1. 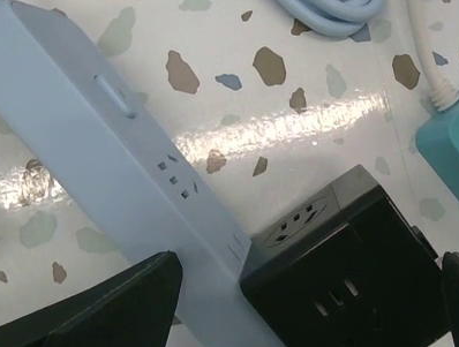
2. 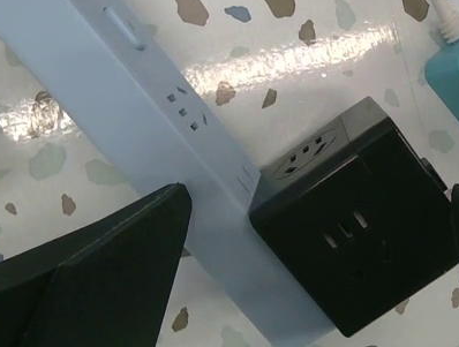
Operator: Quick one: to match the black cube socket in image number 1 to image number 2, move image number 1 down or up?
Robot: up
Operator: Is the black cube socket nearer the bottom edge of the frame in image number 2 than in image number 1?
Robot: no
